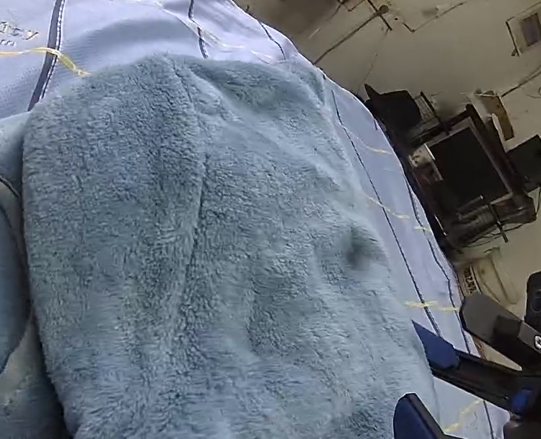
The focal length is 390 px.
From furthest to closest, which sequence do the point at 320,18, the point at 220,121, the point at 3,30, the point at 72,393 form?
the point at 320,18 > the point at 3,30 > the point at 220,121 > the point at 72,393

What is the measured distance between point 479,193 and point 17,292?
1.72 meters

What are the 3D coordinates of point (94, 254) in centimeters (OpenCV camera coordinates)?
(-4.7, 0.8, 9.7)

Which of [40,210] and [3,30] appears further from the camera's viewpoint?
[3,30]

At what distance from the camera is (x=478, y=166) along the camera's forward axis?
5.169 feet

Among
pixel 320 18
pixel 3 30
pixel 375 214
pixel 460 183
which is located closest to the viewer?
pixel 3 30

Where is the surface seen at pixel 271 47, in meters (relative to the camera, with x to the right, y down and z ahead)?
(0.003, -0.241, 0.511)

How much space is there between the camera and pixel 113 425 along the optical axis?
0.07 metres

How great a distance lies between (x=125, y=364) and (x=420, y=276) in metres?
0.49

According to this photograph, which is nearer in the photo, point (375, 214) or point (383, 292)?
point (383, 292)

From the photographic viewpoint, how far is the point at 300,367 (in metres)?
0.11

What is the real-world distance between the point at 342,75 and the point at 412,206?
3.450 feet

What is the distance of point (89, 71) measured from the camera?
212mm

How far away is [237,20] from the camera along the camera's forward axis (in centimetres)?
48.3

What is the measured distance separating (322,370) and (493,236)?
1.65m

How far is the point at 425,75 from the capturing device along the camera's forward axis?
5.305 feet

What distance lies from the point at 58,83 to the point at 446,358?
291mm

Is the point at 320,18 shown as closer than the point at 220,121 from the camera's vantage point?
No

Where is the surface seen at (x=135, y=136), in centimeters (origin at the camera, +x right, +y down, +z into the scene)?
(-4.1, -2.7, 11.6)

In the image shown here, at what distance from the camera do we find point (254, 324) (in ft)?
0.36

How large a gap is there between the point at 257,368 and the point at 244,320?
0.01m

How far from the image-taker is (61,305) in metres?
0.09

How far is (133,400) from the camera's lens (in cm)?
8.0
